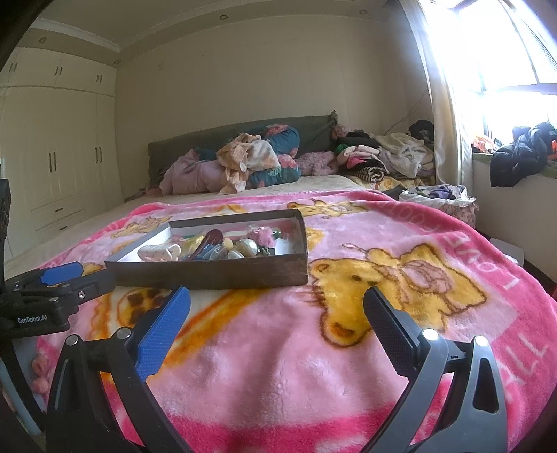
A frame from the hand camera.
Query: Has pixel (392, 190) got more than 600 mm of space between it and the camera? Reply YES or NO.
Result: YES.
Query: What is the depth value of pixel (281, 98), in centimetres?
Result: 207.8 cm.
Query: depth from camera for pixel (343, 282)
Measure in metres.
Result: 0.228 m.
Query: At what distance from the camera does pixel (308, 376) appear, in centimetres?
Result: 12.1 cm.
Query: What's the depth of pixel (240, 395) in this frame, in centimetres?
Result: 11.2 cm.
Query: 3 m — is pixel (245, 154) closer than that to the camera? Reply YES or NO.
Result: YES.
